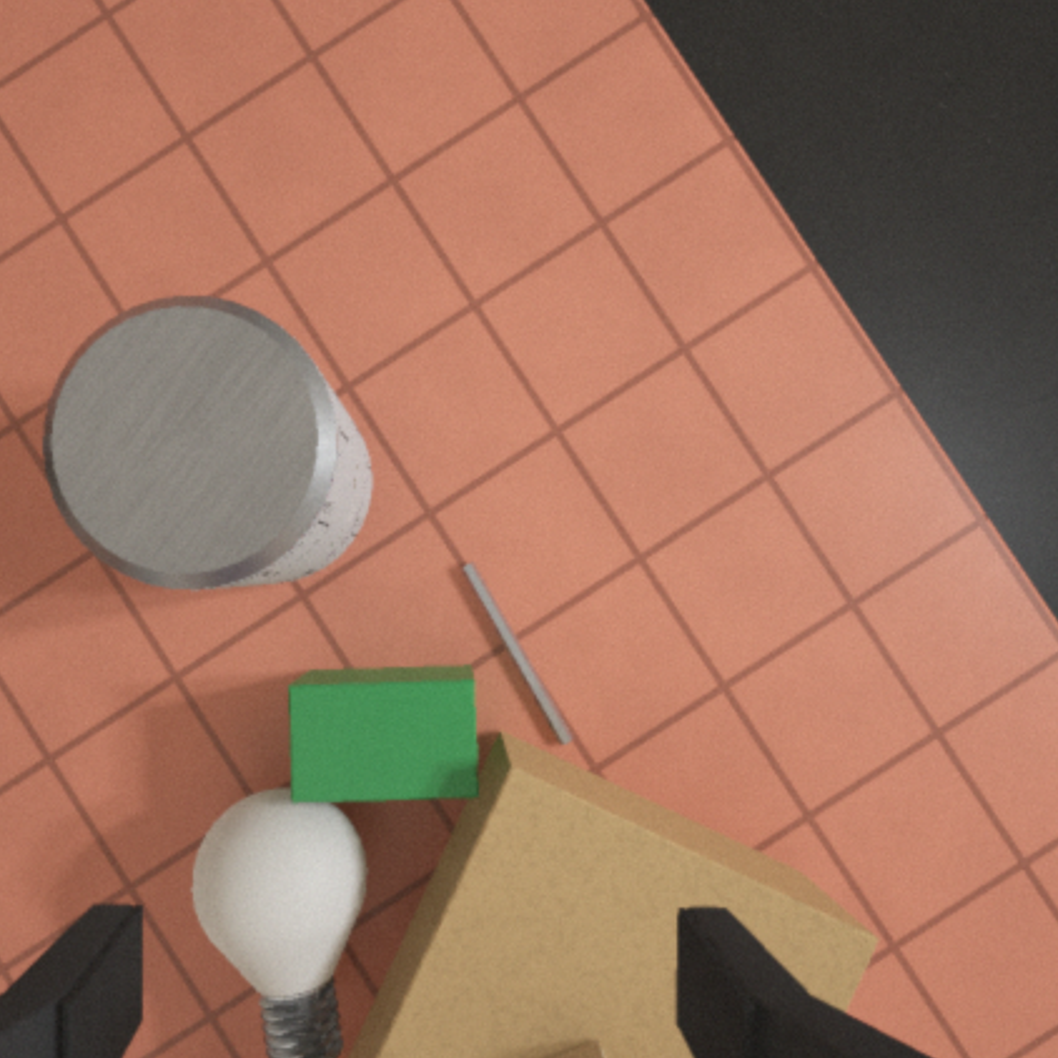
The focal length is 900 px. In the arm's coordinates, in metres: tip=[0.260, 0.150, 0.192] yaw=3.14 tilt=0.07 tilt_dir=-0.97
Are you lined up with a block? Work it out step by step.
Block: at (384, 733)
Going straight down, the gripper lands at: (431, 760)
Offset right in the image ≈ -0.015 m
Offset up in the image ≈ 0.008 m
Image right, in the arm's axes = (cos(yaw), sin(yaw)) = (cos(3.14), sin(3.14)) = (-1.000, 0.002)
Image up, in the arm's axes = (-sin(yaw), cos(yaw)) = (-0.002, -1.000)
Move = offset right · image right + offset up · image up = -0.015 · (-1.000, 0.002) + 0.008 · (-0.002, -1.000) = (0.015, -0.008) m
Goal = tip + move = (0.260, 0.150) + (0.015, -0.008) = (0.275, 0.142) m
Distance to move = √(0.015² + (-0.008)²) = 0.017 m
Lined up (within 0.02 m)? 0.017 < 0.02, so yes
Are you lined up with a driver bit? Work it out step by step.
Driver bit: at (517, 653)
Going straight down, the gripper lands at: (431, 760)
Offset right in the image ≈ 0.030 m
Offset up in the image ≈ 0.030 m
Image right, in the arm's axes = (cos(yaw), sin(yaw)) = (cos(3.14), sin(3.14)) = (-1.000, 0.002)
Image up, in the arm's axes = (-sin(yaw), cos(yaw)) = (-0.002, -1.000)
Move = offset right · image right + offset up · image up = 0.030 · (-1.000, 0.002) + 0.030 · (-0.002, -1.000) = (-0.030, -0.030) m
Goal = tip + move = (0.260, 0.150) + (-0.030, -0.030) = (0.230, 0.120) m
Distance to move = √((-0.030)² + (-0.030)²) = 0.042 m
Lined up (within 0.02 m)? 0.042 ≥ 0.02, so no
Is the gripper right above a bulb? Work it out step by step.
Bulb: at (284, 916)
Going straight down, the gripper lands at: (431, 760)
Offset right in the image ≈ -0.044 m
Offset up in the image ≈ -0.045 m
Image right, in the arm's axes = (cos(yaw), sin(yaw)) = (cos(3.14), sin(3.14)) = (-1.000, 0.002)
Image up, in the arm's axes = (-sin(yaw), cos(yaw)) = (-0.002, -1.000)
Move = offset right · image right + offset up · image up = -0.044 · (-1.000, 0.002) + (-0.045) · (-0.002, -1.000) = (0.044, 0.045) m
Goal = tip + move = (0.260, 0.150) + (0.044, 0.045) = (0.304, 0.195) m
Distance to move = √(0.044² + 0.045²) = 0.063 m
Lined up (within 0.02 m)? 0.063 ≥ 0.02, so no
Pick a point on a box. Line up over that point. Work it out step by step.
Box: at (582, 946)
Going straight down, the gripper lands at: (431, 760)
Offset right in the image ≈ 0.046 m
Offset up in the image ≈ -0.051 m
Image right, in the arm's axes = (cos(yaw), sin(yaw)) = (cos(3.14), sin(3.14)) = (-1.000, 0.002)
Image up, in the arm's axes = (-sin(yaw), cos(yaw)) = (-0.002, -1.000)
Move = offset right · image right + offset up · image up = 0.046 · (-1.000, 0.002) + (-0.051) · (-0.002, -1.000) = (-0.046, 0.051) m
Goal = tip + move = (0.260, 0.150) + (-0.046, 0.051) = (0.214, 0.201) m
Distance to move = √((-0.046)² + 0.051²) = 0.069 m
Lined up to begin with (within 0.02 m)? 0.069 ≥ 0.02, so no
